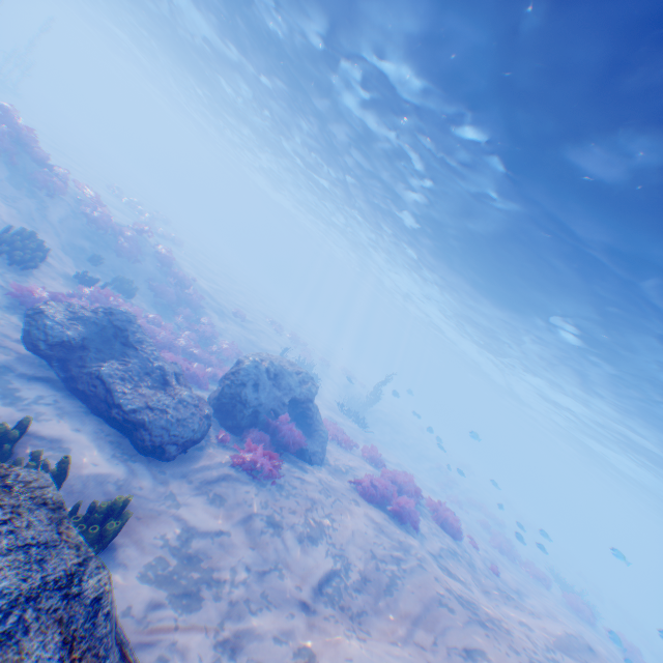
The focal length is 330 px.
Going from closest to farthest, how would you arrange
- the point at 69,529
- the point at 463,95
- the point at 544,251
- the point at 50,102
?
the point at 69,529 → the point at 463,95 → the point at 544,251 → the point at 50,102

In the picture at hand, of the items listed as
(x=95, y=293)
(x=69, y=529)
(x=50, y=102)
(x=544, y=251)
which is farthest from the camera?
(x=50, y=102)

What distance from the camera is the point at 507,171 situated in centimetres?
1124

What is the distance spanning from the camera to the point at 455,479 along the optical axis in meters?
34.3

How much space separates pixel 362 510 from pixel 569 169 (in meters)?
11.5

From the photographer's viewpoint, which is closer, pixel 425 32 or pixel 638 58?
pixel 638 58

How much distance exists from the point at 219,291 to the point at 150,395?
68.0 ft

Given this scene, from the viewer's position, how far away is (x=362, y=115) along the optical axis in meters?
15.0

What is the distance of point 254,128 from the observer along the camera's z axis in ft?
99.2

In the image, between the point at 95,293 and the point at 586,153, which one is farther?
the point at 95,293

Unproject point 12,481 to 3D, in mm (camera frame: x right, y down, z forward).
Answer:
(-2620, 1231, 2727)

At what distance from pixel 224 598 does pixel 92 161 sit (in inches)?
1776

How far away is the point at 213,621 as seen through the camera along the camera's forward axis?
16.1ft

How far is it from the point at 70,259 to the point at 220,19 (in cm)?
1441

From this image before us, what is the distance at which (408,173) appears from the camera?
1631 centimetres

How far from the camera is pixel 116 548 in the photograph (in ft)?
16.8

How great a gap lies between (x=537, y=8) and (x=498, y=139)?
3790mm

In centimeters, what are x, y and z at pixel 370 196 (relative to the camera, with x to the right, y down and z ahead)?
(269, -935, 2294)

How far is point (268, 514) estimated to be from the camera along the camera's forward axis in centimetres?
740

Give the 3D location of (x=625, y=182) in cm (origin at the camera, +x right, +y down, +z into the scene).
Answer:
(752, -381, 849)

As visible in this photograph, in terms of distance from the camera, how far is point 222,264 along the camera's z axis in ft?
135

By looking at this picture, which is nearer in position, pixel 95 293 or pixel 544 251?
pixel 95 293

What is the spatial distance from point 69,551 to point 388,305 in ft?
227
